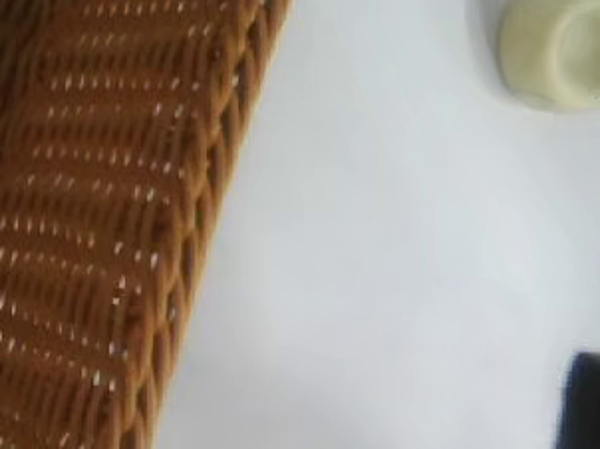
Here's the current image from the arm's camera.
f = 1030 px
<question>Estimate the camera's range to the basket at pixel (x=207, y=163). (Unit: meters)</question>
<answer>0.251 meters</answer>
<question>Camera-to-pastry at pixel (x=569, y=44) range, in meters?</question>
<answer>0.459 meters</answer>
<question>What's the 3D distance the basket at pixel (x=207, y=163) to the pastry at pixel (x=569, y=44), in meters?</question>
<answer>0.258 meters</answer>
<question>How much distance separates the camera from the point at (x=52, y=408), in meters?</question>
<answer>0.250 meters</answer>
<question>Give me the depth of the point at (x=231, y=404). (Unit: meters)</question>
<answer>0.380 meters</answer>
